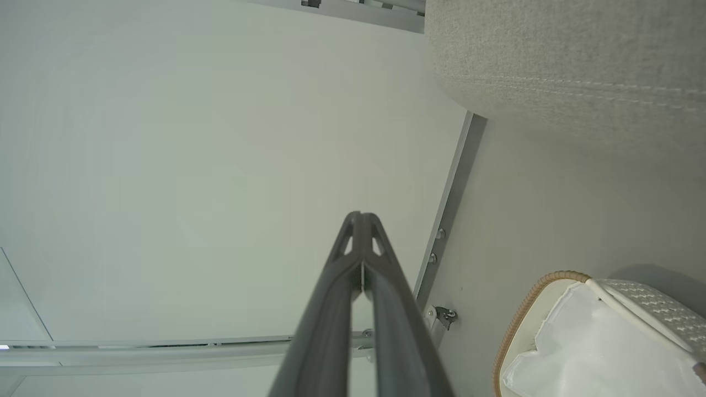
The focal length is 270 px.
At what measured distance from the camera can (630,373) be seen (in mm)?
341

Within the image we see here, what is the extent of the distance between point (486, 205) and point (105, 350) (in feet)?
4.344

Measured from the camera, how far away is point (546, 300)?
40.5 cm

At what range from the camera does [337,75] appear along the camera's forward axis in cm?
63.1

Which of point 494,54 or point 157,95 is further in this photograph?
point 157,95

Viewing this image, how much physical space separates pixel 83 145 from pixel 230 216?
36.7 centimetres

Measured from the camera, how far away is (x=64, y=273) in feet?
2.432

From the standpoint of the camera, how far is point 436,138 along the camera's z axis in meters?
0.739

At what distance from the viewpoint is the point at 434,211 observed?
849 mm

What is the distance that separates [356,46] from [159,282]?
86.4 cm

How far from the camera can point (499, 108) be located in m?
0.266

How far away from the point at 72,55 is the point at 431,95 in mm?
805

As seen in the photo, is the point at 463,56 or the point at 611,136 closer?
the point at 611,136

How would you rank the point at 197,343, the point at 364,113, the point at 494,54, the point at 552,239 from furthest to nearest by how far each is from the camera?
the point at 197,343 → the point at 364,113 → the point at 552,239 → the point at 494,54

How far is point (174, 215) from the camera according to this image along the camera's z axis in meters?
0.718

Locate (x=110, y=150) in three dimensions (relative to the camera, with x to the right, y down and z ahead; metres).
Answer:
(-0.577, -0.162, 0.619)

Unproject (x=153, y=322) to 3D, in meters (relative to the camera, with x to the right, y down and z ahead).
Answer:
(-0.666, 0.350, 0.873)

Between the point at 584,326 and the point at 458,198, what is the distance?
0.538 metres

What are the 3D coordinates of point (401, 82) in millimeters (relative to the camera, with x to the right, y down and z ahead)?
(120, -335, 660)

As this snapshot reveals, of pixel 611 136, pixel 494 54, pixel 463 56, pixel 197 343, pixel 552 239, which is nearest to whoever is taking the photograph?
pixel 611 136

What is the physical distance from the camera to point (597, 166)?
1.530ft

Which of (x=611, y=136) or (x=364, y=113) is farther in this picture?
(x=364, y=113)

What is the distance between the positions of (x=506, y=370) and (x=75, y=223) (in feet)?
3.494
